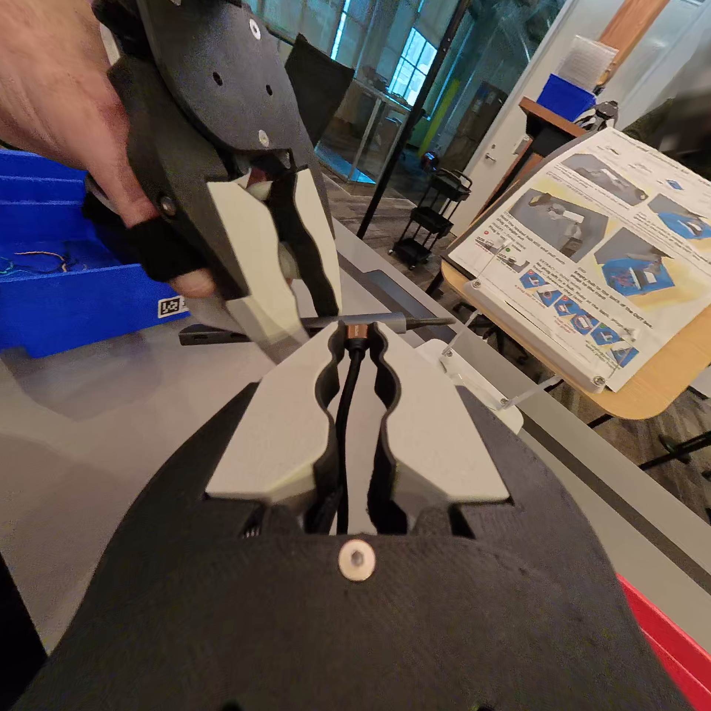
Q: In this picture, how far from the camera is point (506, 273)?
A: 16.8in.
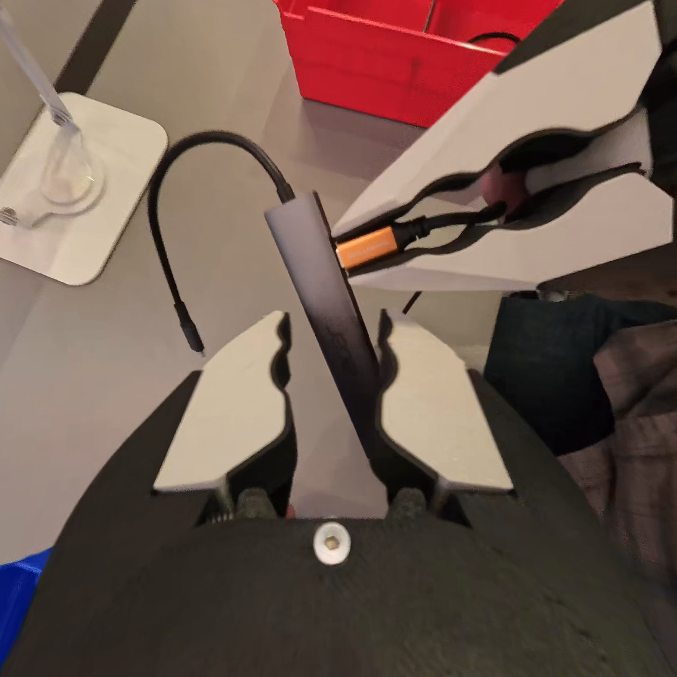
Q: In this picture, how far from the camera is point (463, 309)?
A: 13.3in.
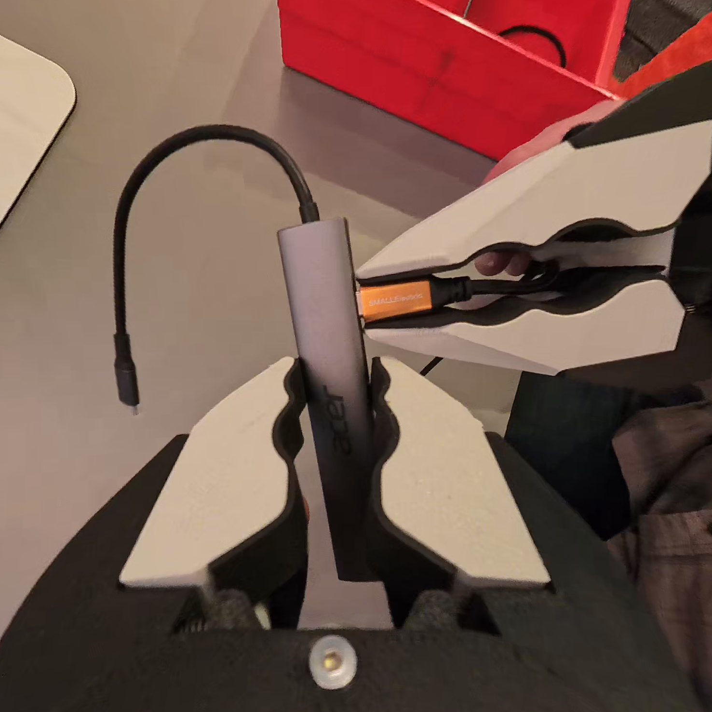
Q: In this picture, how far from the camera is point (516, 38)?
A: 17.4in.
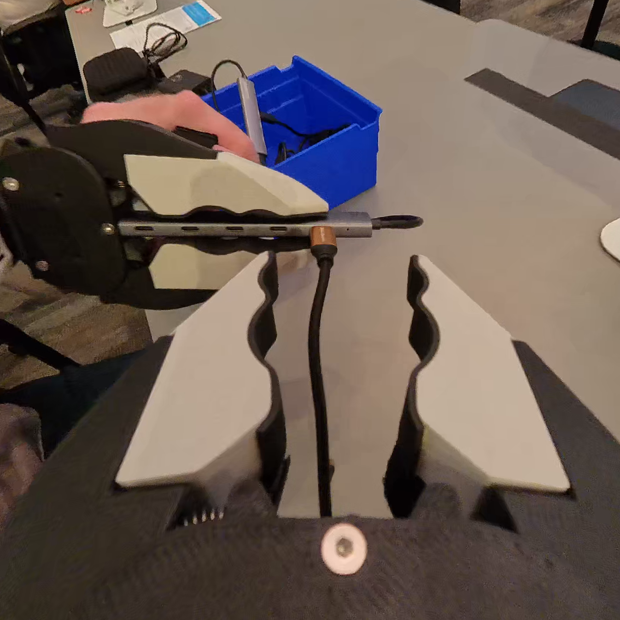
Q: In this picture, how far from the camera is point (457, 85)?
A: 22.1in.
